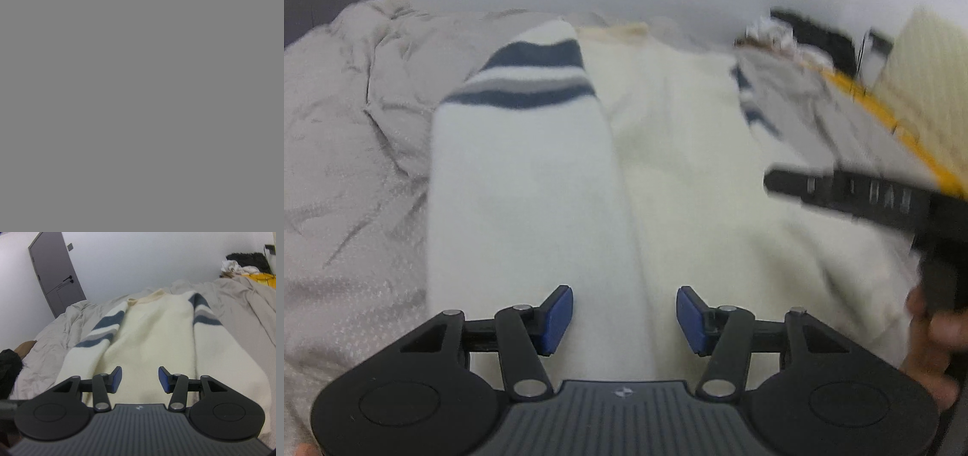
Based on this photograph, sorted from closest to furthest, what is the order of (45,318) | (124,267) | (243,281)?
1. (243,281)
2. (124,267)
3. (45,318)

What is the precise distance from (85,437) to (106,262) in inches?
52.92

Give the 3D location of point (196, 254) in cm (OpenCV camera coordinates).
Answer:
(46.3, -75.1, 83.5)

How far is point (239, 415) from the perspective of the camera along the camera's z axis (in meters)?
0.04

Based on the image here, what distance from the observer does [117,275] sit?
1.12 metres

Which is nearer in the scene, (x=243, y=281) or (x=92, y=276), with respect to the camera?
(x=243, y=281)

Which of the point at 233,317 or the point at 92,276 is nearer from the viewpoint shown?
the point at 233,317

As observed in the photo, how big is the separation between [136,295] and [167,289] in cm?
19.1

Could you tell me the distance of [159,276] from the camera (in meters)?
1.05

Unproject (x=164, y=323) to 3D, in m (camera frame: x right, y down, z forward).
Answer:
(0.068, -0.055, 0.385)

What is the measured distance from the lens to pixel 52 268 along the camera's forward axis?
3.851ft

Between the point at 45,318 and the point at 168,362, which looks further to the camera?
the point at 45,318

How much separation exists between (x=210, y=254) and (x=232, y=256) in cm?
20.5

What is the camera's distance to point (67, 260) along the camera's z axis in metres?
1.08

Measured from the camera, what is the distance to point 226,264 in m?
0.73

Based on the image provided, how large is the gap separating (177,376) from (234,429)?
2.36 inches

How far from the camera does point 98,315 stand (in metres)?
0.71

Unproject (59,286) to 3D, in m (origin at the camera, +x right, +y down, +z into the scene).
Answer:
(-1.111, -0.746, 1.352)

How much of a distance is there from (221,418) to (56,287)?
196.4cm

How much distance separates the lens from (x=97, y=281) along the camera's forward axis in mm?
1206

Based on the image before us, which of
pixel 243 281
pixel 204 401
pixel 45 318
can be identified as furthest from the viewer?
pixel 45 318

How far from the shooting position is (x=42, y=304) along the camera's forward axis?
4.980 feet

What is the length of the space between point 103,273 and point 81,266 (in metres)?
0.30
